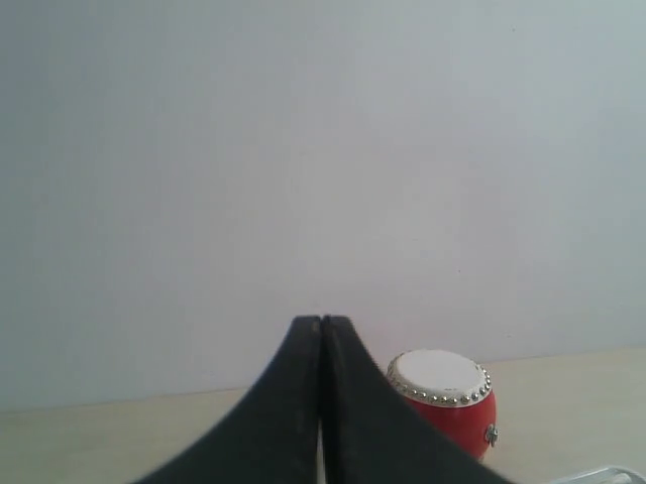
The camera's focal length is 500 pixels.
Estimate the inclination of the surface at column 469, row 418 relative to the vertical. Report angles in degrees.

10

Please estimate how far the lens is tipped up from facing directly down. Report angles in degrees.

74

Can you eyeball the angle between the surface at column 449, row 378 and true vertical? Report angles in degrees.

90

